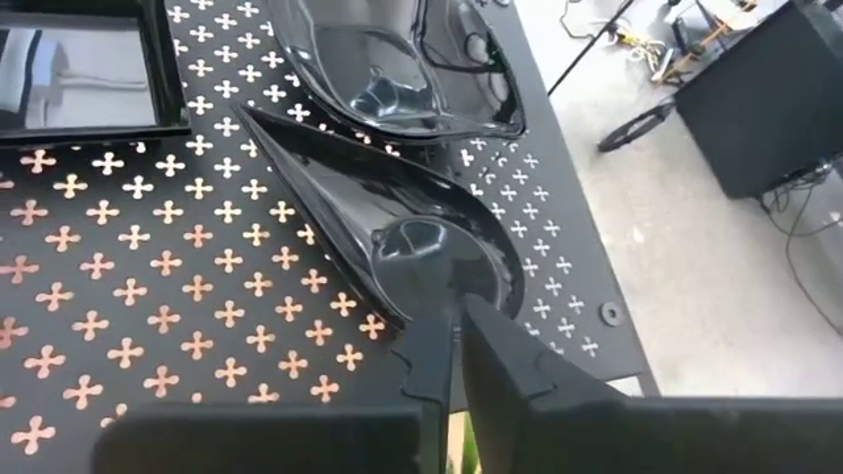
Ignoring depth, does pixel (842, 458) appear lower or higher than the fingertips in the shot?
lower
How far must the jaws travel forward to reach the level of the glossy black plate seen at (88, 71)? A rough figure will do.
approx. 45 mm
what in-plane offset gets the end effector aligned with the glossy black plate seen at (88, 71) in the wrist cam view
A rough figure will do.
112 mm left, 59 mm up
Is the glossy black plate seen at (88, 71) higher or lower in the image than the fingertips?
higher
